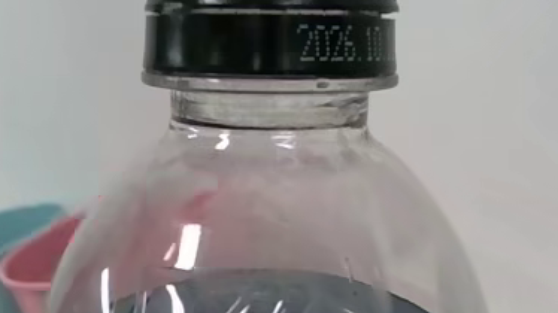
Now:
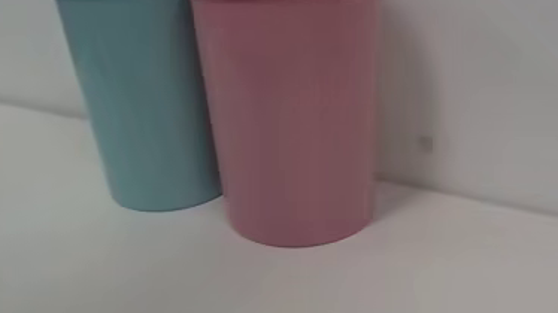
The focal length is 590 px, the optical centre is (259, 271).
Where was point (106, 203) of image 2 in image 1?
out of view
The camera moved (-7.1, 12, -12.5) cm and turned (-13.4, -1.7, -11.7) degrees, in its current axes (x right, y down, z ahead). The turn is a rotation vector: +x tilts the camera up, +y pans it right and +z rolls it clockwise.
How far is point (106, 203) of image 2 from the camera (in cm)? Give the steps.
Match in image 1: out of view, so can't triangulate
Depth by eye ≈ 65.2 cm
